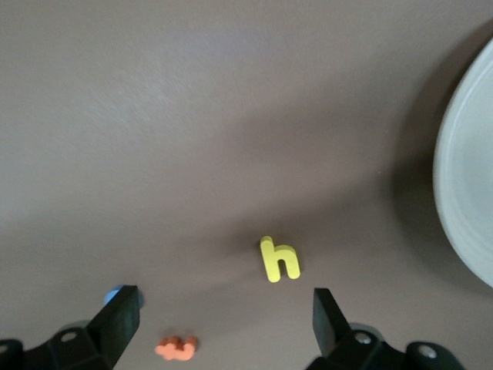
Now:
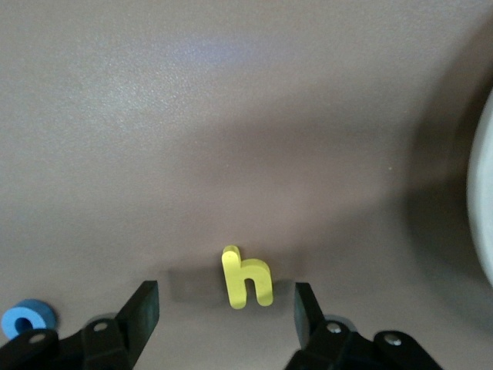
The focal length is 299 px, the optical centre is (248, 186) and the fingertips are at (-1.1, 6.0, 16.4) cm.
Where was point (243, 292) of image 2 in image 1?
[277, 269]
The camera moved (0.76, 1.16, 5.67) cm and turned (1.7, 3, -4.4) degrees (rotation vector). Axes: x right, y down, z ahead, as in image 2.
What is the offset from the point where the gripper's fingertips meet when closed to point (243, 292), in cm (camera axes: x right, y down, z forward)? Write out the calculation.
Same point in image 1: (277, 269)
Lens distortion: small
With the camera's turn undone = (277, 269) rotated by (-1.7, -3, 4.4) degrees = (255, 280)
Parallax in x = 255 − 243 = 12 px
Pixels from centre = 255 − 248 = 7 px
Depth = (focal length × move right − pixels from centre × move ahead) ÷ parallax = (299 × 0.76 − 7 × 5.67) ÷ 12 = (227.24 − 39.69) ÷ 12 = 187.55 ÷ 12 = 15.6 cm
Right of the camera = (x − centre x) × depth ÷ focal length = (243 − 248) × 15.6 ÷ 299 = -0.3 cm
Down from the camera = (y − centre y) × depth ÷ focal length = (292 − 186) × 15.6 ÷ 299 = 5.5 cm
Offset = (right, down, depth) − fingertips = (-0.3, 5.5, 15.6) − (-1.1, 6.0, 16.4) = (0.8, -0.5, -0.8) cm
Between the fingers? yes
